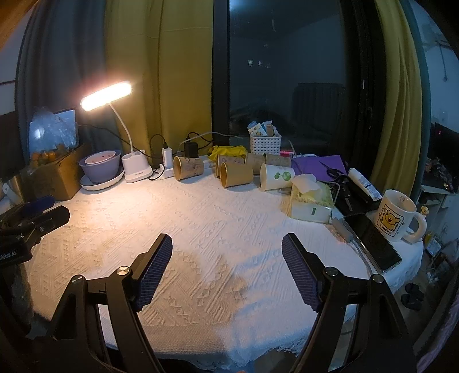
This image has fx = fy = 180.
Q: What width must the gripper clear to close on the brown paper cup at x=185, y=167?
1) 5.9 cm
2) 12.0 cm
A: 1) 5.9 cm
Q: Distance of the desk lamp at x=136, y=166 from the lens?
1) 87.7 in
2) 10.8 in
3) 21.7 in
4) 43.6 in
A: 3) 21.7 in
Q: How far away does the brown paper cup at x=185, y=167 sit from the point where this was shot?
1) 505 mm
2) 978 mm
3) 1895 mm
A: 1) 505 mm
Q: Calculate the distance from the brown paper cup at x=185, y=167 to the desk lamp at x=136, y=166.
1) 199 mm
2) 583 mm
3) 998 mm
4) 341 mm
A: 1) 199 mm
